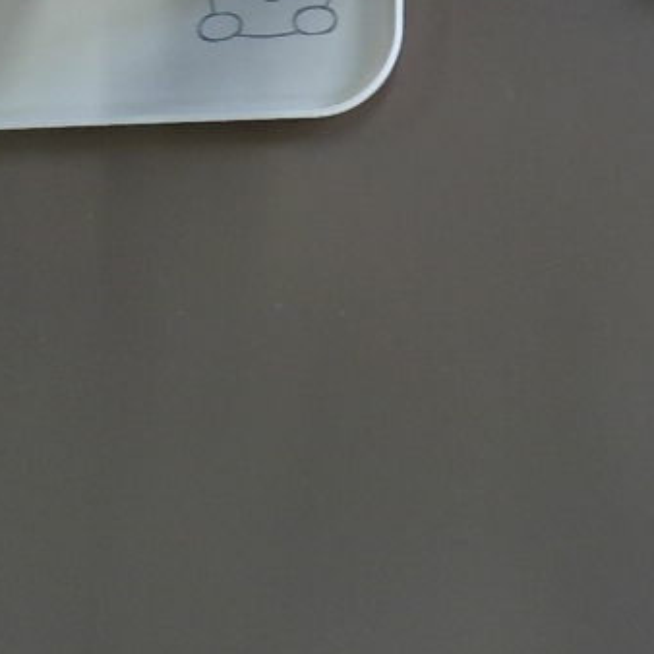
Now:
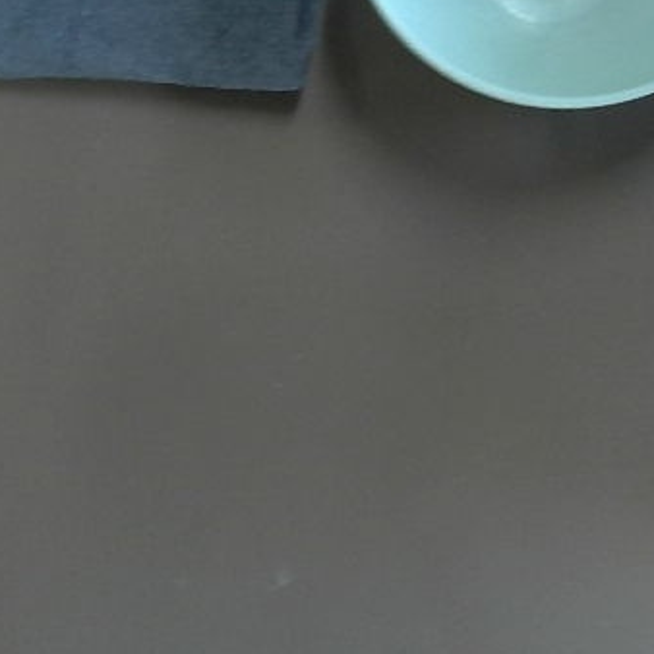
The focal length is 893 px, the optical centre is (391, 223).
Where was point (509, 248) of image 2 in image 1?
out of view
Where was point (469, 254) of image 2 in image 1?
out of view
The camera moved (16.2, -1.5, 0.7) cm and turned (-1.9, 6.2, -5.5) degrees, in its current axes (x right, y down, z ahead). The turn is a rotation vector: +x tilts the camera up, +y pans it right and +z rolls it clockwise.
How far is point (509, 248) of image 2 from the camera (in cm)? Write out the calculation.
Match in image 1: out of view, so can't triangulate
Depth by eye ≈ 31.8 cm
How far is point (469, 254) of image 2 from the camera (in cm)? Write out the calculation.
Match in image 1: out of view, so can't triangulate
Depth by eye ≈ 31.9 cm
